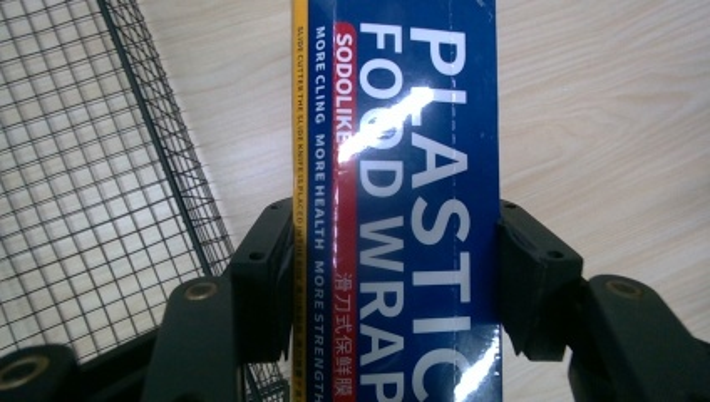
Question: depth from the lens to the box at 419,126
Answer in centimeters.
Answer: I'd say 8.8 cm.

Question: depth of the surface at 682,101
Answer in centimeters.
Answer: I'd say 29.8 cm.

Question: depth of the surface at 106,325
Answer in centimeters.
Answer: I'd say 24.0 cm.

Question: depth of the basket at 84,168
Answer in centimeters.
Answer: I'd say 23.7 cm.

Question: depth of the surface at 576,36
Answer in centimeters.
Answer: I'd say 28.5 cm.

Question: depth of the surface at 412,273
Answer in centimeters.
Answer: I'd say 8.5 cm.

